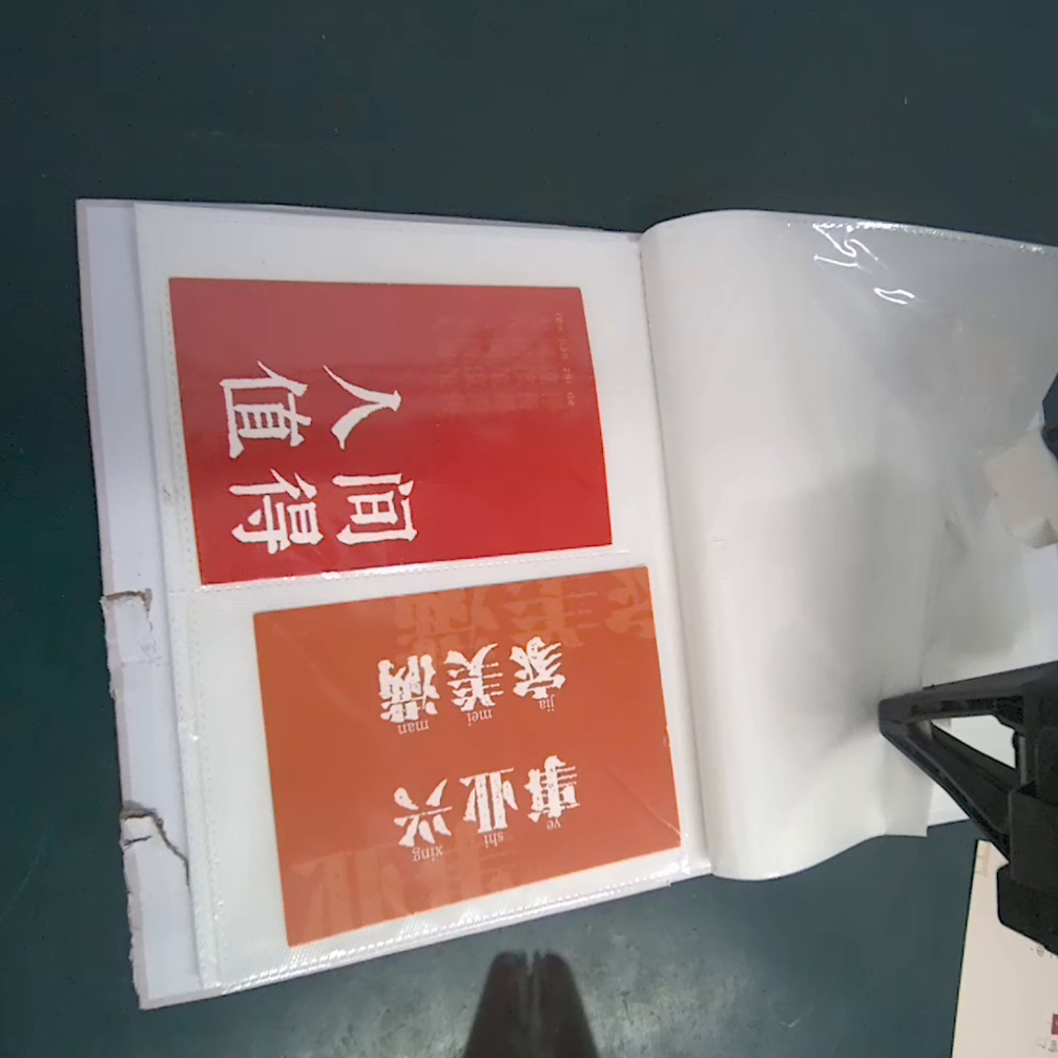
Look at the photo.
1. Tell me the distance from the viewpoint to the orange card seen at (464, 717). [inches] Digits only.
9.6
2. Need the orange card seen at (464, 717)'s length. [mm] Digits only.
140
